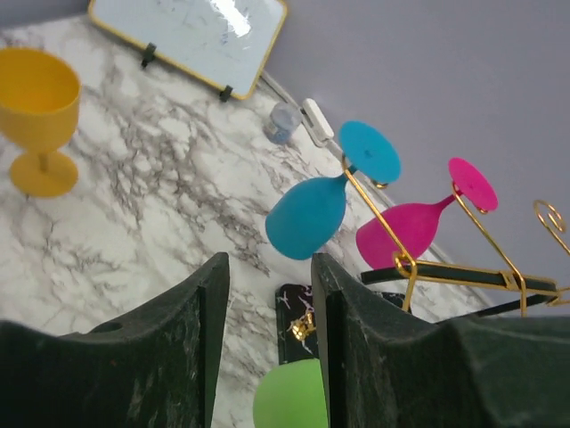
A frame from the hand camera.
What side-to-side motion aligns the claw with the green cup? (Unit: mm) Spell it out. Answer: right nine millimetres
